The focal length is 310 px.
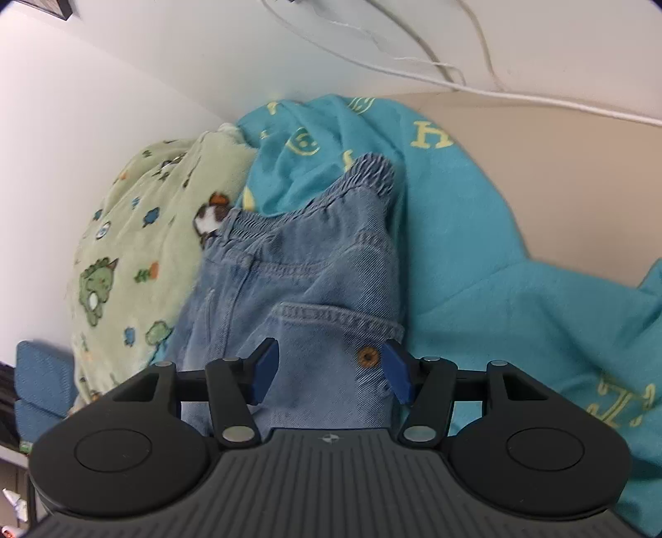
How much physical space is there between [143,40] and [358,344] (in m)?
0.936

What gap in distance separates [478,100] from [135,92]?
1.186m

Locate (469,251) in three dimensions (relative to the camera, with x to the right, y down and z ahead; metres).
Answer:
(0.091, -0.013, 0.192)

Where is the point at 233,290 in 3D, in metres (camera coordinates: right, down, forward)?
(-0.089, 0.017, 0.264)

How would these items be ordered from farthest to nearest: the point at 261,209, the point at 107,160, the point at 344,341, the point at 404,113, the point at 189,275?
1. the point at 107,160
2. the point at 189,275
3. the point at 261,209
4. the point at 404,113
5. the point at 344,341

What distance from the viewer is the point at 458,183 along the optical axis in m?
0.220

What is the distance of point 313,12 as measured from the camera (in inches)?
11.94

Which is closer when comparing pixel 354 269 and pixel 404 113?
pixel 354 269

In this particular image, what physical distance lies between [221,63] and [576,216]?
74.8 centimetres

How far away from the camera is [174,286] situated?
0.527 meters

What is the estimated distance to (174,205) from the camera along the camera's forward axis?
59.4 cm

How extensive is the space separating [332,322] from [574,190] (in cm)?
19.0

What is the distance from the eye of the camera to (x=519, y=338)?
0.146 m

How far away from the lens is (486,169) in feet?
0.707

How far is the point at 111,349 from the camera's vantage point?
587 mm

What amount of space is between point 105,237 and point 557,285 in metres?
0.905

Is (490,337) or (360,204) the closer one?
(490,337)

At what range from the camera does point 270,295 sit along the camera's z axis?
9.58 inches

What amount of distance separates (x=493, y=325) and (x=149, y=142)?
1.248m

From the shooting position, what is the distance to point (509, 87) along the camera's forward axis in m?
0.264

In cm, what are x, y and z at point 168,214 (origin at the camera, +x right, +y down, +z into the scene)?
(-36.0, -12.3, 60.0)

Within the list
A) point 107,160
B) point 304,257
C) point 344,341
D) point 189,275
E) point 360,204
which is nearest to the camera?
point 344,341

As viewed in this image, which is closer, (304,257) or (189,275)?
(304,257)
